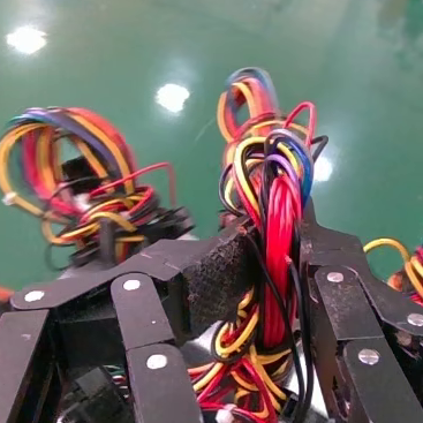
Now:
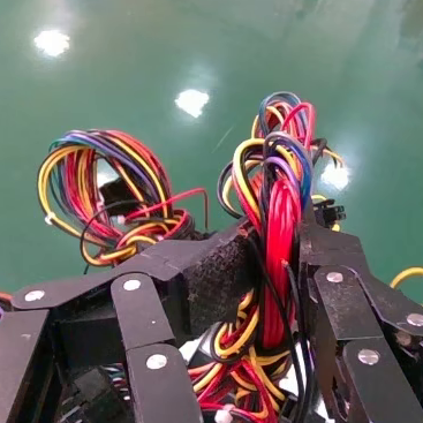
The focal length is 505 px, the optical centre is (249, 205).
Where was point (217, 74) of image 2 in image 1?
[195, 68]
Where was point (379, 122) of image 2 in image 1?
[358, 112]
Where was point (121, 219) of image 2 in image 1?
[83, 197]
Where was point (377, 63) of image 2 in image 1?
[355, 54]
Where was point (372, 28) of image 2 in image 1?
[349, 19]
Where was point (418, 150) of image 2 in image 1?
[398, 139]
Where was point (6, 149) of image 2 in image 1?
out of view
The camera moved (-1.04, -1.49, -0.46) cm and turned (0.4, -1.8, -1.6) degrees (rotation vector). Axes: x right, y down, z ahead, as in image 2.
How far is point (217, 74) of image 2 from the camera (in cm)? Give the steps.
Match in image 1: (195, 68)
Lens distortion: small
Corrected for the turn = (195, 68) rotated by (-0.4, 1.8, 1.6) degrees = (215, 71)
Parallax in y = 71 − 74 = -3 px, too small to triangulate
Depth ≈ 223.5 cm
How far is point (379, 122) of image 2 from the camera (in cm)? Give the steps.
Match in image 1: (358, 112)
Lens distortion: small
Corrected for the turn = (358, 112) rotated by (-0.4, 1.8, 1.6) degrees = (377, 118)
Parallax in y = 118 − 122 = -4 px, too small to triangulate
Depth ≈ 236.6 cm
